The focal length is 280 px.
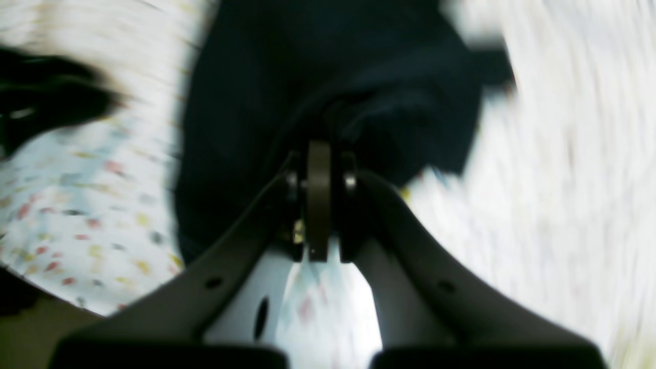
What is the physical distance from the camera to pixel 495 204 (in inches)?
9.86

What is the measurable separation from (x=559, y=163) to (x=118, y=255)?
0.420 m

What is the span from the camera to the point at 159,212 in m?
0.273

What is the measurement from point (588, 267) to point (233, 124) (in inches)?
13.20

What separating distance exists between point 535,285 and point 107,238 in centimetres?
40.1

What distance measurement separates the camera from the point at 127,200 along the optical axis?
27.6 centimetres

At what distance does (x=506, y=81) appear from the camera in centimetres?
25.4

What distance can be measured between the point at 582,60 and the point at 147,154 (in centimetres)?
41.8

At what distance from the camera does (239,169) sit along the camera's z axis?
250 mm

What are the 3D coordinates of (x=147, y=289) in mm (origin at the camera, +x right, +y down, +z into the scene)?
(-173, 100, 266)

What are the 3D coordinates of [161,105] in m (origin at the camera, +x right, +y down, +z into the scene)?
(-0.166, -0.079, 0.279)

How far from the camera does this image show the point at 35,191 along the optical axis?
0.927 feet

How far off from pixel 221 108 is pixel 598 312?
1.234 ft

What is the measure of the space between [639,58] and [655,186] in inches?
4.57

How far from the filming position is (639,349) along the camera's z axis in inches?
9.08

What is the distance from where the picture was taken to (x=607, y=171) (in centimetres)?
24.5

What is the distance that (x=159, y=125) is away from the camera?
0.911ft

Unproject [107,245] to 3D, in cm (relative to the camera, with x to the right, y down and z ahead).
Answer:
(-21.6, 5.9, 27.3)
